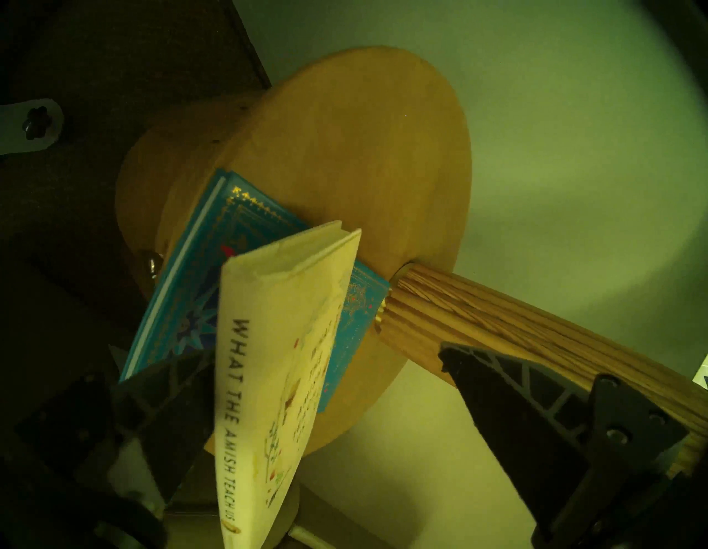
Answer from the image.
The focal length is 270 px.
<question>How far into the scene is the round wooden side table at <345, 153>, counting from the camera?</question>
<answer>I'd estimate 192 millimetres.</answer>
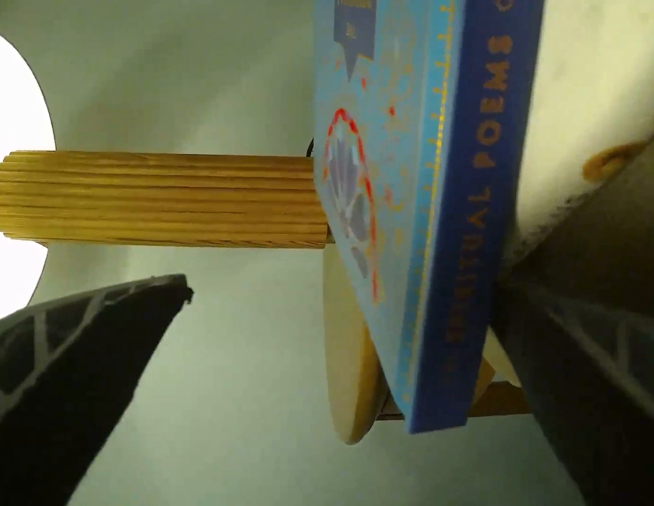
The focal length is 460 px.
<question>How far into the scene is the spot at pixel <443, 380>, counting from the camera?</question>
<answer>I'd estimate 120 millimetres.</answer>
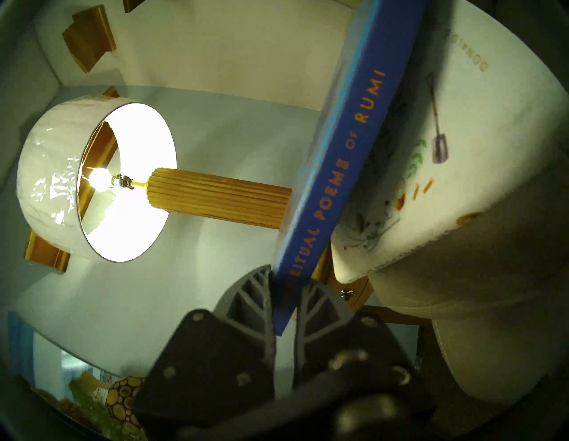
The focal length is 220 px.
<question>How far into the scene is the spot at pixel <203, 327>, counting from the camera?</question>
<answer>I'd estimate 72 millimetres.</answer>
